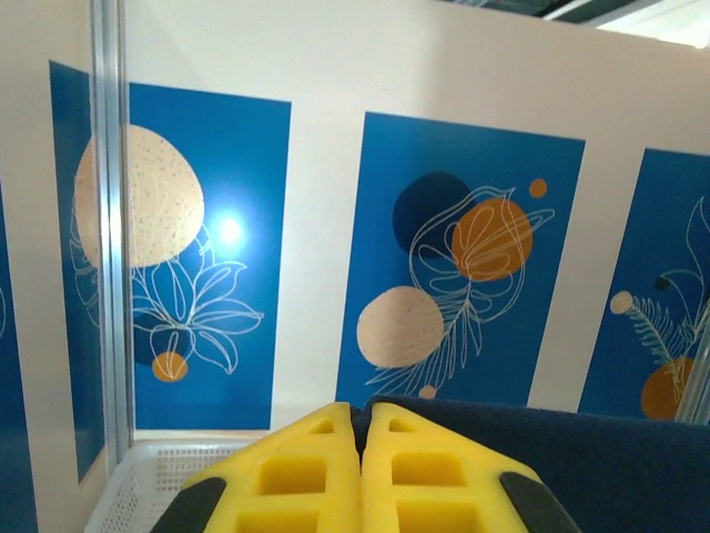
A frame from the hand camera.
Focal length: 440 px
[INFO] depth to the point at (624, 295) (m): 0.894
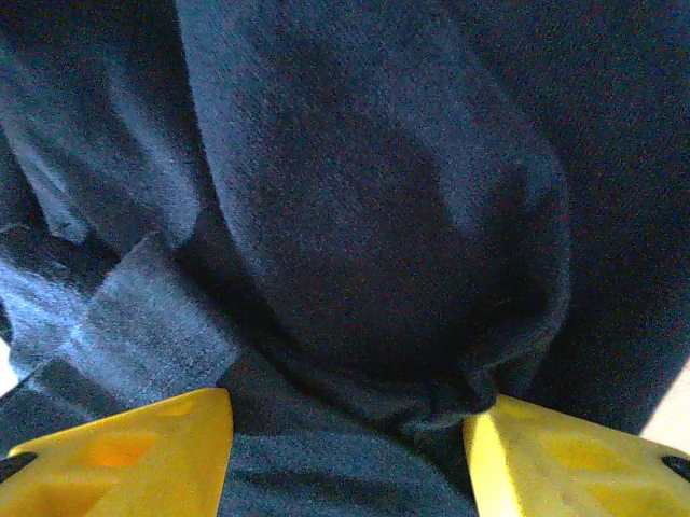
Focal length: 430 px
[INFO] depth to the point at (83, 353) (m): 0.096
